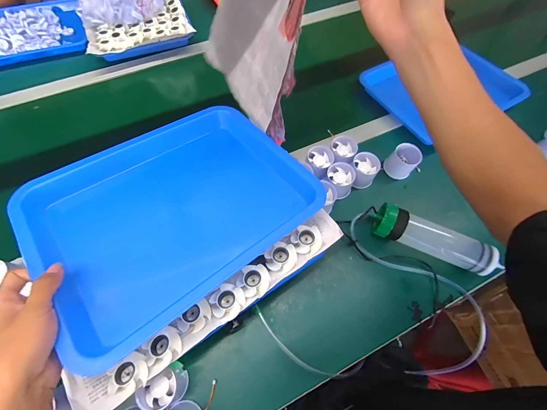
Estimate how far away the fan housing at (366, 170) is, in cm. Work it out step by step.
Endpoints: (364, 151), (364, 188)
Physical span ≈ 7.3 cm
Apparent span = 188 - 151 = 37 px
Focal length ≈ 260 px
Depth = focal length * physical span / apparent span = 260 * 7.3 / 37 = 51.3 cm
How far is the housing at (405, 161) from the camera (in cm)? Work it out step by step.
Endpoints: (416, 146), (389, 177)
Physical span ≈ 8.3 cm
Apparent span = sqrt((416 - 389)^2 + (177 - 146)^2) = 41 px
Depth = focal length * physical span / apparent span = 260 * 8.3 / 41 = 52.6 cm
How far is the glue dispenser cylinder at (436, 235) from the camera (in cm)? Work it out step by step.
Endpoints: (369, 215), (503, 266)
Physical span ≈ 25.2 cm
Apparent span = sqrt((503 - 369)^2 + (266 - 215)^2) = 143 px
Depth = focal length * physical span / apparent span = 260 * 25.2 / 143 = 45.8 cm
